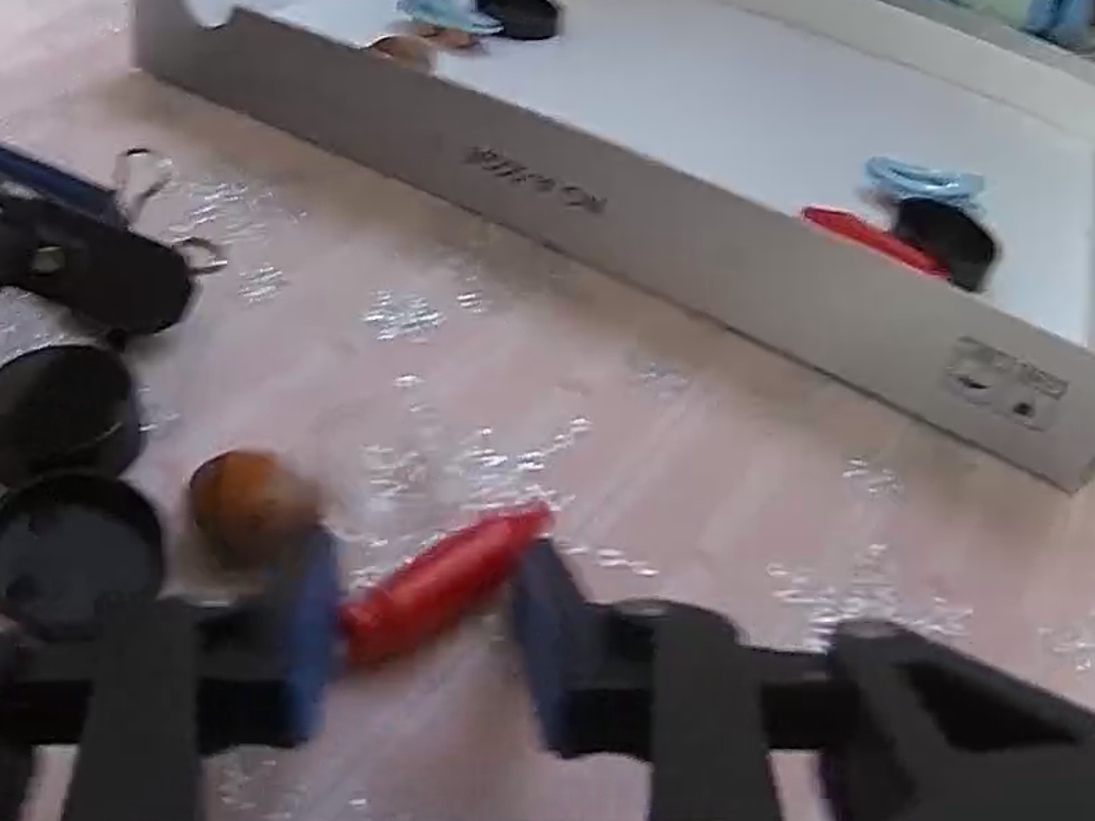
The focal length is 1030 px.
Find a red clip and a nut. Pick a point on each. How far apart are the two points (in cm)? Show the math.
Red clip: pixel (439, 576), depth ≈ 16.5 cm
Nut: pixel (245, 500), depth ≈ 16.9 cm
Gap across the image ≈ 3.4 cm
Depth gap = 16.9 - 16.5 = 0.4 cm
Total distance = √(gap across the image² + depth gap²) = √(3.4² + 0.4²) = 3.4 cm
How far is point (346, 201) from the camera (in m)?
0.27
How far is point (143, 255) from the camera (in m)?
0.20
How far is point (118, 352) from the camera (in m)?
0.22
